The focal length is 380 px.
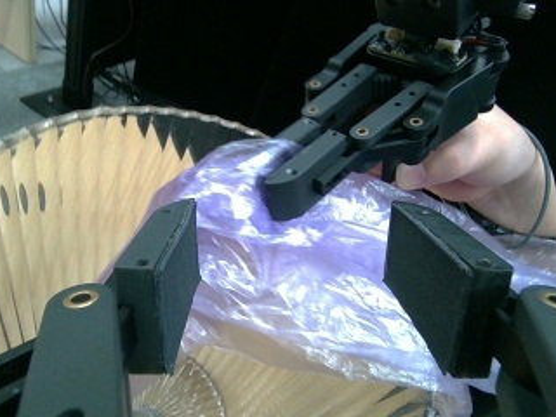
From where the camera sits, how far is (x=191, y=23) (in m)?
1.296

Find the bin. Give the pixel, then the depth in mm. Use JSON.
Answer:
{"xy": [4, 216], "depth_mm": 166}

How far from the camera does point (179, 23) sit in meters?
1.317

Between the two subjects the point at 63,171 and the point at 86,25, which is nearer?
the point at 63,171

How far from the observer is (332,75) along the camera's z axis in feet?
0.637

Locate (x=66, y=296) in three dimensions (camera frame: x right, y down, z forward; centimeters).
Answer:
(-3.7, 1.5, 6.3)

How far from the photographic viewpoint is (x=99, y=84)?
1.638 metres

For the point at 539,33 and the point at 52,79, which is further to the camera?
the point at 52,79

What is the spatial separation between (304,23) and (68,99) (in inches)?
41.52

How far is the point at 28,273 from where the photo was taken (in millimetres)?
195

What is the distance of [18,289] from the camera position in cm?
18.9

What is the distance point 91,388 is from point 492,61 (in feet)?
0.689

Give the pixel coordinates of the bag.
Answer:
[284,294]

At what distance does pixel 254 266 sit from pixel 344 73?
11.4 cm

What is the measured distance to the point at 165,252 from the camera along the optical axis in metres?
0.074

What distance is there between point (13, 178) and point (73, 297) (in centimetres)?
13.6

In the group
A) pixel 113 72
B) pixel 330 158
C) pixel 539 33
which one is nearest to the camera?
pixel 330 158

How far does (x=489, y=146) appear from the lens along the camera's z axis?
0.221 m

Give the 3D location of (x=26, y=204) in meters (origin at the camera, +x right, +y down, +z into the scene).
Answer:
(-0.124, -0.002, 0.179)
